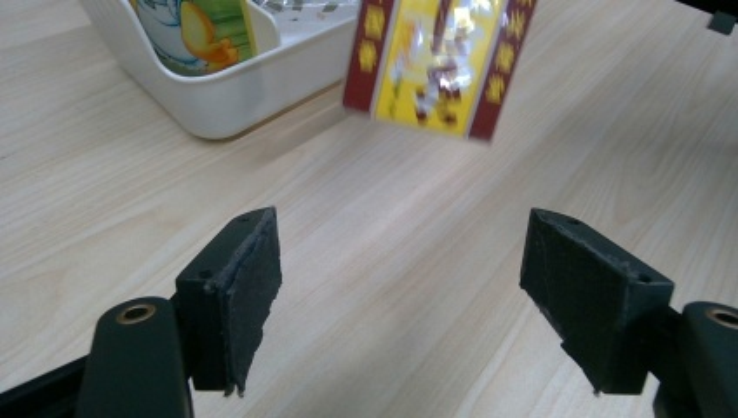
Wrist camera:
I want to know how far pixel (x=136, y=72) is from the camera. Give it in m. Approximately 0.226 m.
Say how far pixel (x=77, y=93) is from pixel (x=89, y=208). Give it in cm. Approximately 10.1 cm.
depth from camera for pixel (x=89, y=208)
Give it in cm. Approximately 19.6 cm.
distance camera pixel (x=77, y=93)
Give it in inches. Approximately 9.6 in.
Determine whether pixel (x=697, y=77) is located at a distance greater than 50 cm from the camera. No.
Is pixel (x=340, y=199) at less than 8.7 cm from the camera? No.
